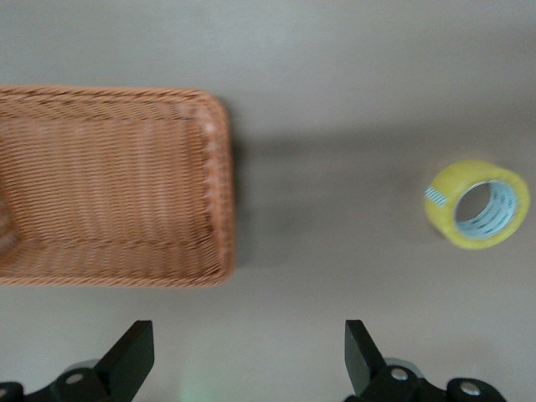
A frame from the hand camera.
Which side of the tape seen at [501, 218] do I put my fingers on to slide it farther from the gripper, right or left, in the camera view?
Left.
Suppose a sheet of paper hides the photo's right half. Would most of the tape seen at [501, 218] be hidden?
Yes.
